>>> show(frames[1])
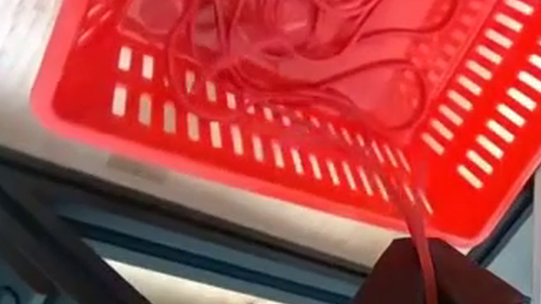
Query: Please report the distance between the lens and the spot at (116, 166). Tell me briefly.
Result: Approximately 20.8 centimeters.
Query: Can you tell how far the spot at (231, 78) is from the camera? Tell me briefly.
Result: The camera is 19.5 centimeters from the spot at (231, 78).
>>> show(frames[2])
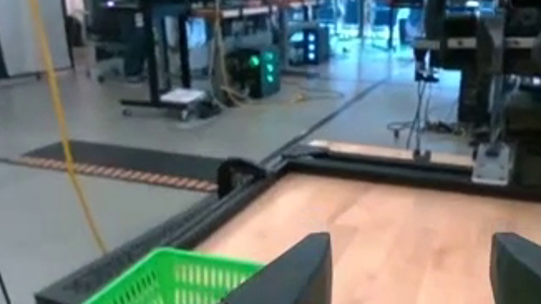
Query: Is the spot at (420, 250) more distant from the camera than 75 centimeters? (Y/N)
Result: N.
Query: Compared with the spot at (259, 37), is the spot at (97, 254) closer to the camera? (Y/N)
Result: Y.
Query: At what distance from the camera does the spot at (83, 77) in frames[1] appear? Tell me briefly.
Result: Depth: 14.7 centimeters.
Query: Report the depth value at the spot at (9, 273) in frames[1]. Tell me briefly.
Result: Estimated at 15.5 centimeters.
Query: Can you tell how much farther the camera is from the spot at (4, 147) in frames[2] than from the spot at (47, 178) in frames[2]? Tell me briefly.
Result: Estimated 57.1 centimeters.
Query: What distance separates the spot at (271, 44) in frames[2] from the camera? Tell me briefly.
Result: 532.2 centimeters, roughly.
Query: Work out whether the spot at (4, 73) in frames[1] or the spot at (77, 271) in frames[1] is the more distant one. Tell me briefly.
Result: I'd go with the spot at (4, 73) in frames[1].
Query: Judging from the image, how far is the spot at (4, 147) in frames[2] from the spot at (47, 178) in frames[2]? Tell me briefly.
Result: It comes to 76.5 centimeters.
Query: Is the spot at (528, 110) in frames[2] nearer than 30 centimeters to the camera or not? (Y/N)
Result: N.
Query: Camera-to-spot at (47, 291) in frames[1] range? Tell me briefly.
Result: Maybe 15.3 centimeters.
